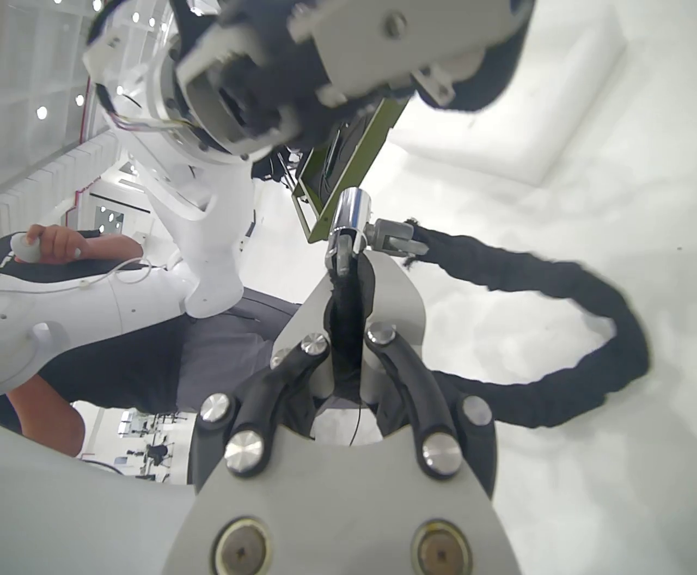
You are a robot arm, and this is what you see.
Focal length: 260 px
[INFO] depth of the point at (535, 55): 26.0 centimeters
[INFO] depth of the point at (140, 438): 381.9 centimeters
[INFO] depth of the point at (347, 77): 6.5 centimeters
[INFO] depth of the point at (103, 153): 493.2 centimeters
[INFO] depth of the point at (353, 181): 64.7 centimeters
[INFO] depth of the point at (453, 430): 6.1 centimeters
